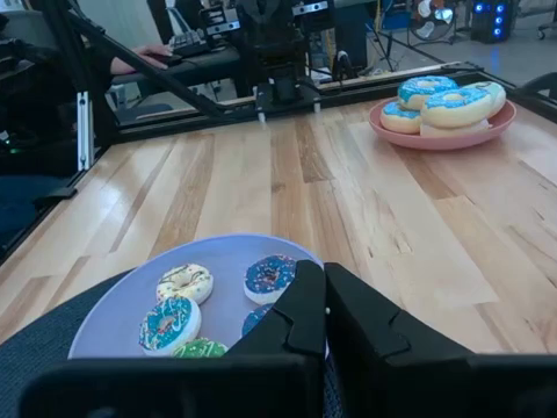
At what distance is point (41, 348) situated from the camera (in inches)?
12.07

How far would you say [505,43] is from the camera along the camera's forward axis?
3.670 m

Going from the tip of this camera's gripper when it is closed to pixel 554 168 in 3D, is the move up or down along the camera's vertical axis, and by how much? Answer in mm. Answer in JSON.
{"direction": "up", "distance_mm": 64}

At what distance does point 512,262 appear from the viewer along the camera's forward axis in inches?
11.95

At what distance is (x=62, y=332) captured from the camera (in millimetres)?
318

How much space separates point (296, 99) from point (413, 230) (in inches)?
16.85

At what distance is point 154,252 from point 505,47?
13.863 ft

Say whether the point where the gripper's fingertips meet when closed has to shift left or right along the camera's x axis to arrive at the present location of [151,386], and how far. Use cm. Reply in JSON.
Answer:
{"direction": "left", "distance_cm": 2.5}

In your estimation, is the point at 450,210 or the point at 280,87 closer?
the point at 450,210

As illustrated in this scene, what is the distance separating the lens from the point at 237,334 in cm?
27.9

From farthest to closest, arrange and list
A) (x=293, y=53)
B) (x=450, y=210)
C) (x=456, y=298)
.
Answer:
(x=293, y=53) > (x=450, y=210) > (x=456, y=298)

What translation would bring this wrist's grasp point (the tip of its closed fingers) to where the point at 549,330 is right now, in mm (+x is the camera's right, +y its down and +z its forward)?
(169, 62, 138)

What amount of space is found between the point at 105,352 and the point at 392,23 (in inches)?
158.11

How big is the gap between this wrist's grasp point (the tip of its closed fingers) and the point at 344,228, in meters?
0.280

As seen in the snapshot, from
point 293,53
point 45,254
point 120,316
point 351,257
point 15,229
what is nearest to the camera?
point 120,316

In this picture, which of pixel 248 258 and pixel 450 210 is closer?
pixel 248 258

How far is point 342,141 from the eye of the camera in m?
0.574

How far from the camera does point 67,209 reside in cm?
53.0

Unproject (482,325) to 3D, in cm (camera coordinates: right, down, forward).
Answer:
(14.2, 8.1, 25.9)

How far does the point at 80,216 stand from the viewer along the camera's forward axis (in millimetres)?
506

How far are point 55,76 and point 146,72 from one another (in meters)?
0.167

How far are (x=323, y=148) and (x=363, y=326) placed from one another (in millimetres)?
511

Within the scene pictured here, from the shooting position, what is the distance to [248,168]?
1.783 ft

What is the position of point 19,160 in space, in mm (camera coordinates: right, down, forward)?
(-481, -89, 707)

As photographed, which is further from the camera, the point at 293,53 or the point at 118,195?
the point at 293,53

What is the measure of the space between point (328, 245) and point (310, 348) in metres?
0.309

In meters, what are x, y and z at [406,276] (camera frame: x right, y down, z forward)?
(0.107, 0.056, 0.312)
